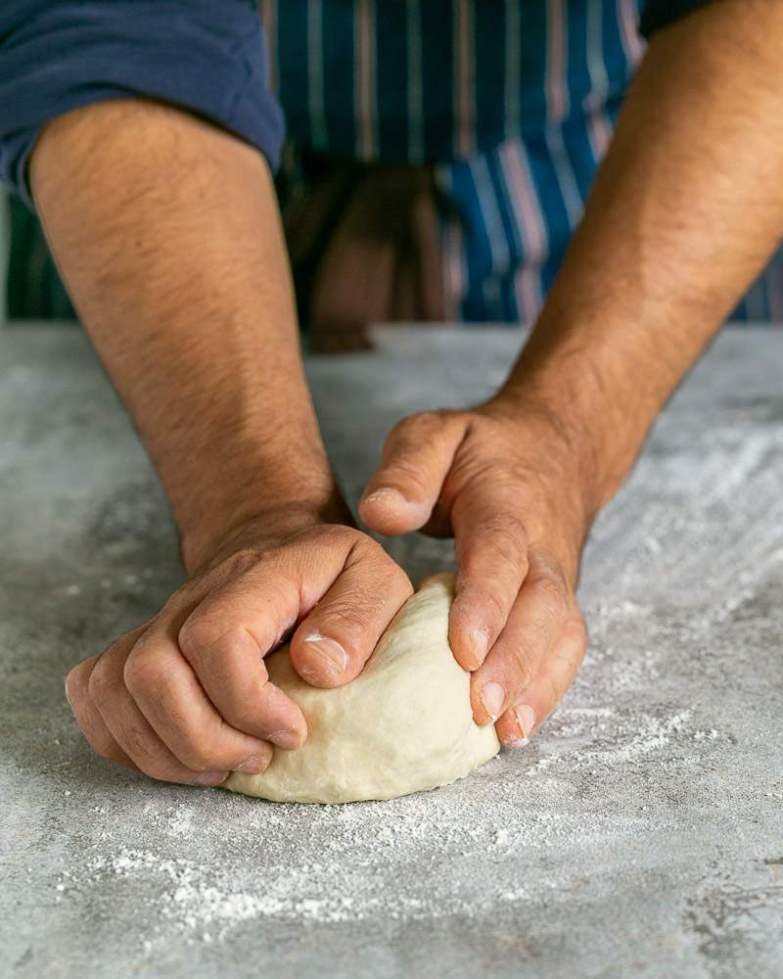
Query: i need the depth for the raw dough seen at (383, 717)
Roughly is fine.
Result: Depth: 75 cm.
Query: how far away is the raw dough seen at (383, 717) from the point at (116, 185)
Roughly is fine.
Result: Approximately 33 cm.
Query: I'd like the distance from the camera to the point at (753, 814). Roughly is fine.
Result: Depth: 74 cm.
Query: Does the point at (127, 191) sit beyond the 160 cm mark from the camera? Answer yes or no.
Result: No
